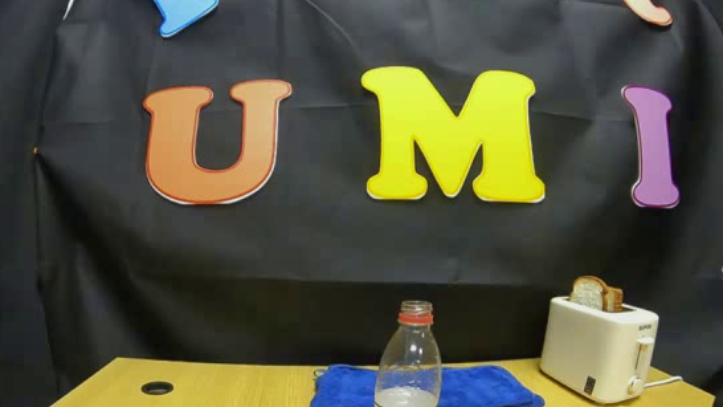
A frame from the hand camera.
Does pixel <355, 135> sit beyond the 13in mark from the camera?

Yes

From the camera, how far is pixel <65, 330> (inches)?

Approx. 25.9in

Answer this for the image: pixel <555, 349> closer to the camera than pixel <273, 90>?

Yes

